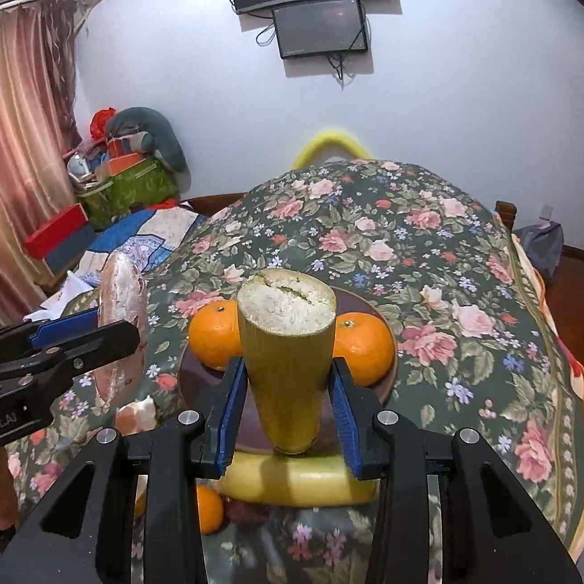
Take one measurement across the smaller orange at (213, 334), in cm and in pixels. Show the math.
Physical span ≈ 5.9 cm
Opposite edges: (210, 302), (218, 369)
Span in pixels = √((218 − 210)² + (369 − 302)²) = 67 px
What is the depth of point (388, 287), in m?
0.318
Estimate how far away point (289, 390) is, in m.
0.102
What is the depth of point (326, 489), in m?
0.135
